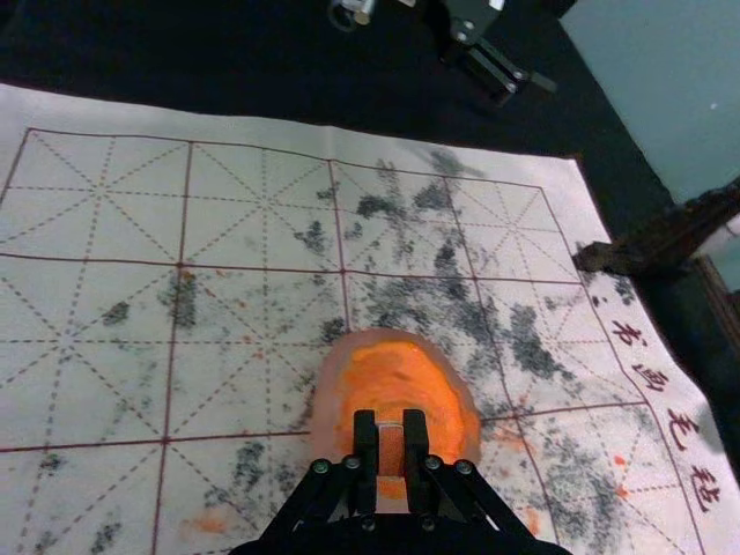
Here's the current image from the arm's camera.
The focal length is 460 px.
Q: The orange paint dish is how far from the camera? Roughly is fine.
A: 0.25 meters
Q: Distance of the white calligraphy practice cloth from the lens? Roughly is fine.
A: 0.26 meters
